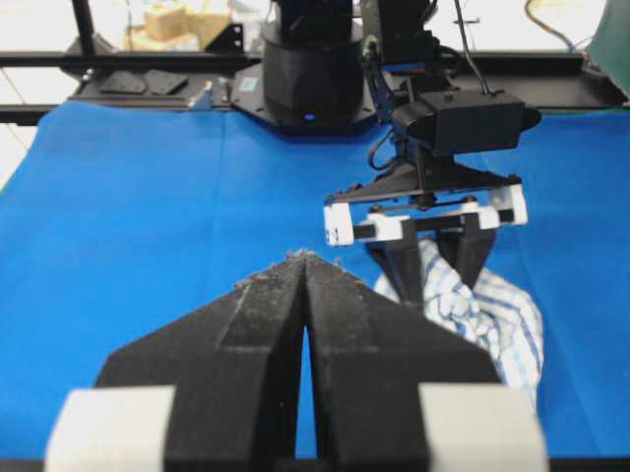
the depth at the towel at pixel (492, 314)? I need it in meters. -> 0.444 meters
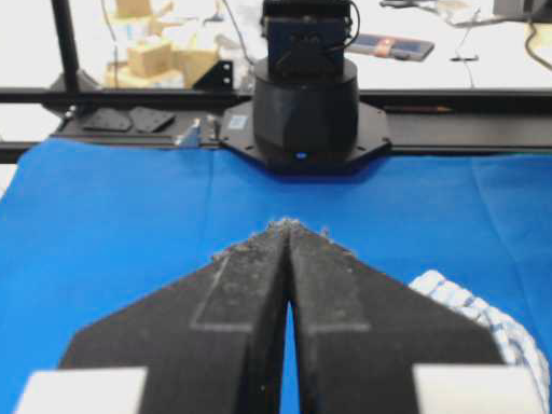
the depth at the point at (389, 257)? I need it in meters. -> 0.631 meters
